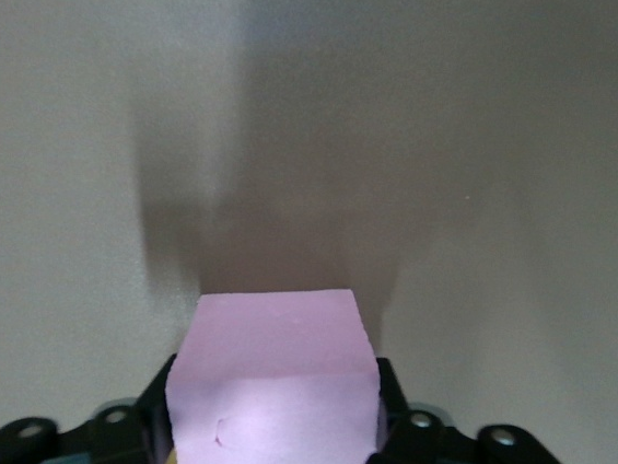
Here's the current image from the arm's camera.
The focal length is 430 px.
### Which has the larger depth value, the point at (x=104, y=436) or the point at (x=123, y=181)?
point at (x=123, y=181)

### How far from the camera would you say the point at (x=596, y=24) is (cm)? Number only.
15.9

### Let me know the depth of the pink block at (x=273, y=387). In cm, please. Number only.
12.2

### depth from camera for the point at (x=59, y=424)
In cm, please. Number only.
19.0

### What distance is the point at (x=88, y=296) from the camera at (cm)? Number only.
17.4

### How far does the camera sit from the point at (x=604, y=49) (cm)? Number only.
16.1

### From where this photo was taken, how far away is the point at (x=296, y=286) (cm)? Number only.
18.0

